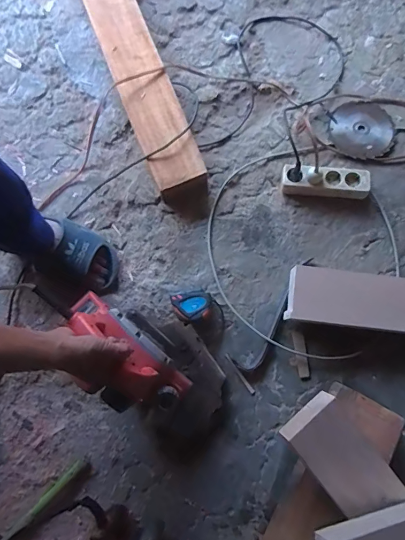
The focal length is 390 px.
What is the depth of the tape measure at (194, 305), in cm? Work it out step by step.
Opposite edges: (170, 302), (212, 302)
Real size ≈ 9.2 cm
Apparent size = 212 - 170 = 42 px
Depth = focal length × real size / apparent size = 390 × 9.2 / 42 = 85.4 cm
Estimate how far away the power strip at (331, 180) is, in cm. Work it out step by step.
Opposite edges: (281, 179), (371, 184)
Real size ≈ 21.2 cm
Apparent size = √((371 - 281)² + (184 - 179)²) = 90 px
Depth = focal length × real size / apparent size = 390 × 21.2 / 90 = 91.9 cm
